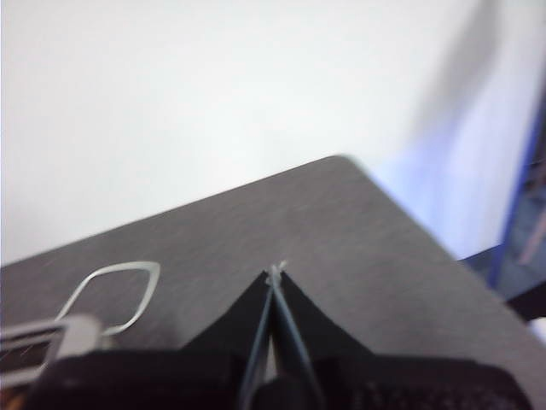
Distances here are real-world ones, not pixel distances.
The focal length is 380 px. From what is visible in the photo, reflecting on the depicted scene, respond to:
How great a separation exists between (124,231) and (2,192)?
0.245 m

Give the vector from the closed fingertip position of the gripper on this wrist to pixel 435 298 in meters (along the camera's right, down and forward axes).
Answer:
(0.253, 0.128, 0.493)

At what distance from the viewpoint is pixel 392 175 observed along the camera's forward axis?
109.8 cm

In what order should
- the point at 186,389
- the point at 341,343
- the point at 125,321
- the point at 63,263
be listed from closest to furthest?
1. the point at 186,389
2. the point at 341,343
3. the point at 125,321
4. the point at 63,263

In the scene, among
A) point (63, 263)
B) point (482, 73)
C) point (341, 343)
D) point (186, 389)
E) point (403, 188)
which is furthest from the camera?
point (403, 188)

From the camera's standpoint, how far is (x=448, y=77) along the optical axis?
3.196ft

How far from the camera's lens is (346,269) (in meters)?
0.705

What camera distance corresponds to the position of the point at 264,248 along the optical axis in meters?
0.782

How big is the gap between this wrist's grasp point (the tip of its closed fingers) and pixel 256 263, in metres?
0.628

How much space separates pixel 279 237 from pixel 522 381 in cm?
46.7

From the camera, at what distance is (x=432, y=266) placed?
678mm

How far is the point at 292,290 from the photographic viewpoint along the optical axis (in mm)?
113

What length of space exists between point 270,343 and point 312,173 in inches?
33.55

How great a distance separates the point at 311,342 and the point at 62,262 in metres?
0.901

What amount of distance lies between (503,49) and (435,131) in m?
0.253

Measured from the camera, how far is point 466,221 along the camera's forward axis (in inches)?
52.51

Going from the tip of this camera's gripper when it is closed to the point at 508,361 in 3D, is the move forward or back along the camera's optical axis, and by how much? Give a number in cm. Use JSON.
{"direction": "forward", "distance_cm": 39.5}

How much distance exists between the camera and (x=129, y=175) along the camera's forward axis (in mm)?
846

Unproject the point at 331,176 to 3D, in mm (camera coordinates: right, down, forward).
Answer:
(127, -67, 944)

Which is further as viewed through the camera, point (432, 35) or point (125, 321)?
point (432, 35)

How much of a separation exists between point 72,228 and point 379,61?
0.794 meters

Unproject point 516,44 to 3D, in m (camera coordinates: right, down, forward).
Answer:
(0.609, -0.408, 0.991)

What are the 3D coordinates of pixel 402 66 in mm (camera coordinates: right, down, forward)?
(290, -325, 913)

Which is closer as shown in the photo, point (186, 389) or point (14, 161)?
point (186, 389)

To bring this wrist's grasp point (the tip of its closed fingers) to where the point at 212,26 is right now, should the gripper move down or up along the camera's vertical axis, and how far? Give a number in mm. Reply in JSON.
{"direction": "up", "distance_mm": 359}

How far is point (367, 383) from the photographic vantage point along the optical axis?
5.4 cm

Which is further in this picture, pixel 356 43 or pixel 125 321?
pixel 356 43
